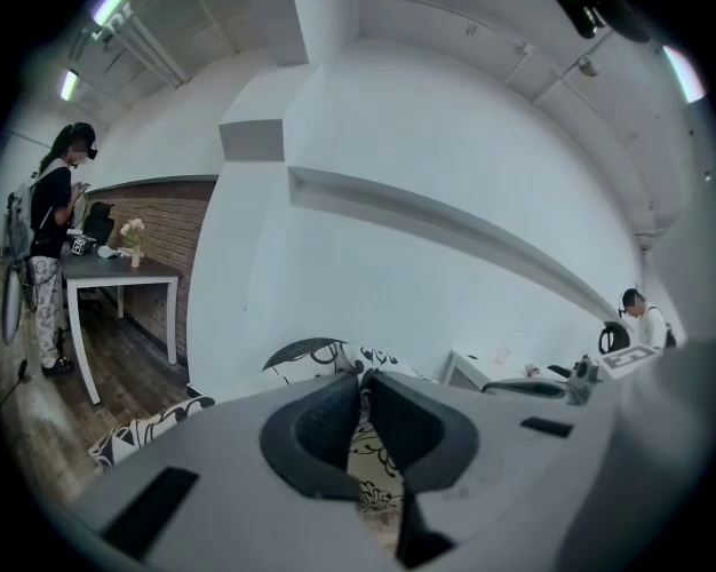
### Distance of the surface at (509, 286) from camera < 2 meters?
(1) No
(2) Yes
(2) Yes

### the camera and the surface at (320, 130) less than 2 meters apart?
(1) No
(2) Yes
(2) Yes

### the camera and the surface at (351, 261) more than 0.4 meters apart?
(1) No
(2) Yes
(2) Yes

